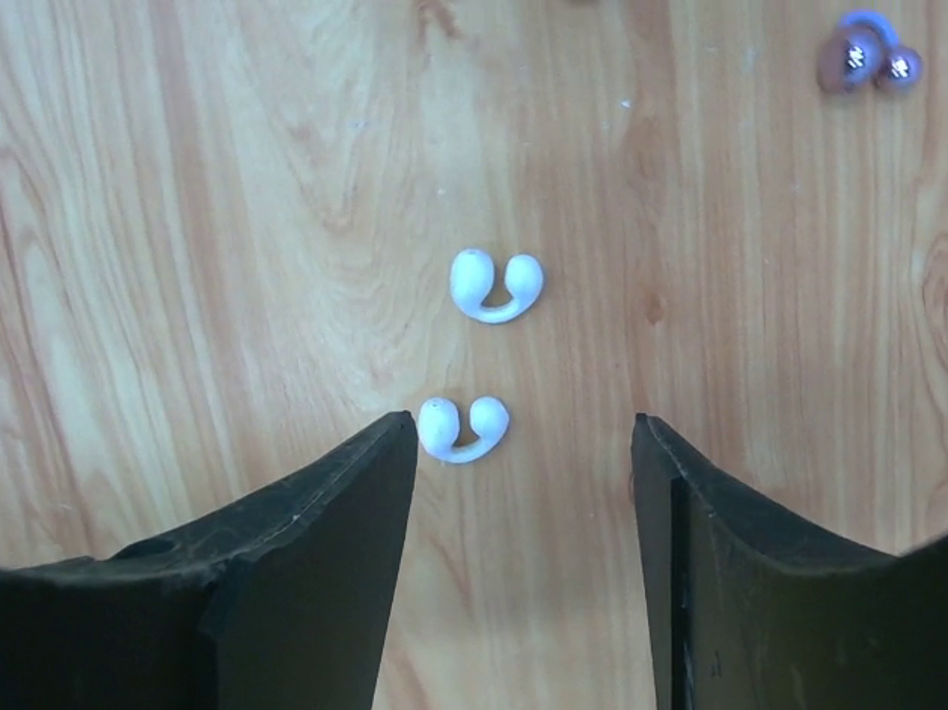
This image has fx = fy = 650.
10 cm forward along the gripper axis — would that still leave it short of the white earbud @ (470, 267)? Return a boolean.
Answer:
False
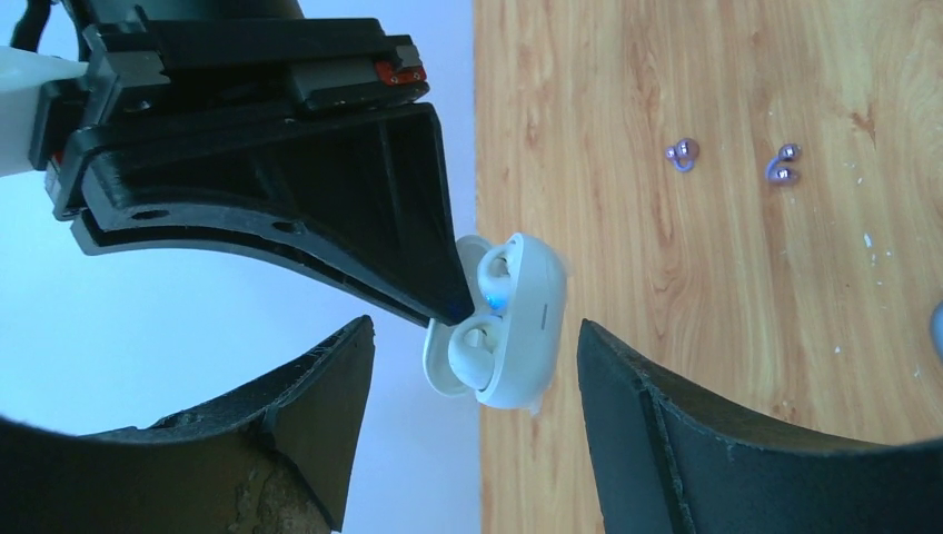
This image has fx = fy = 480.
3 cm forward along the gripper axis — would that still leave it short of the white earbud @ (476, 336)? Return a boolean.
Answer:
False
